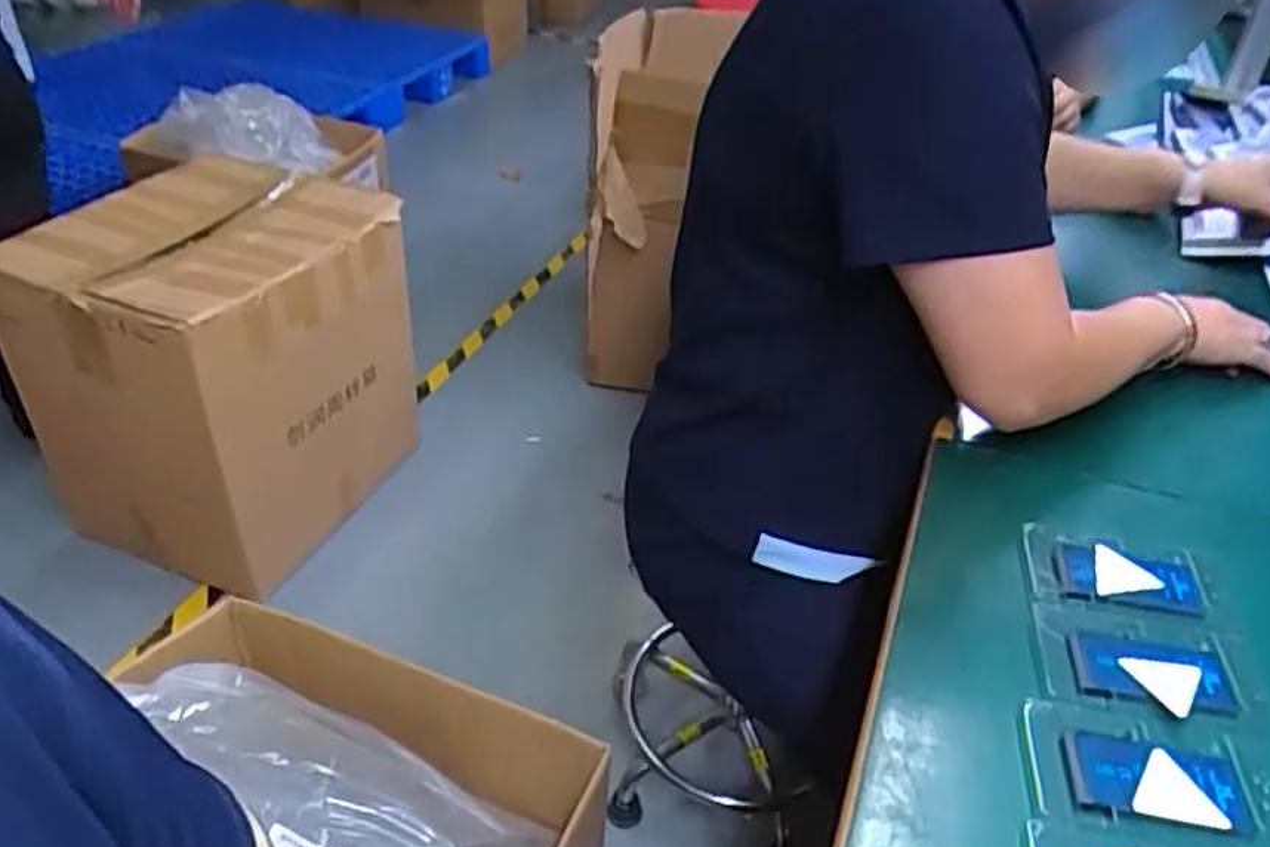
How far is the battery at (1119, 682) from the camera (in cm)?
52.7
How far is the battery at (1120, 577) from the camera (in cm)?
58.6
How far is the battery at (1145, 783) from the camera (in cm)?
47.2
